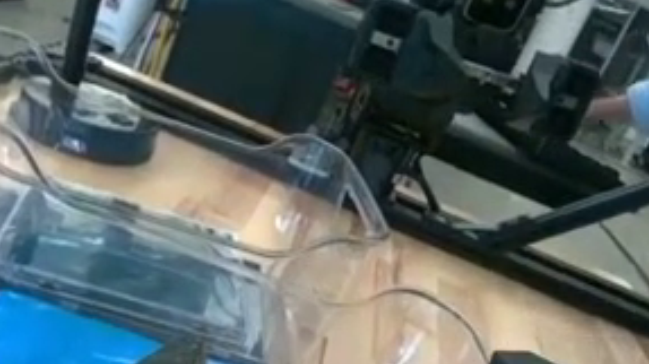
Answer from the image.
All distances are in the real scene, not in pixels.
**Question:** Now find how far the spot at pixel (215, 331) is from the spot at pixel (500, 3).
**Answer:** 33.7 cm

**Question:** Now find how far the spot at pixel (528, 184) is from the spot at pixel (507, 163).
**Answer:** 3.1 cm

**Question:** Give me the depth of the spot at pixel (507, 163).
**Answer:** 74.6 cm

**Question:** Camera-wise, the spot at pixel (528, 184) or the spot at pixel (500, 3), which is closer?
**Answer:** the spot at pixel (500, 3)

**Question:** Can you tell how far the spot at pixel (215, 331) is from the camera?
**Answer:** 37.6 cm

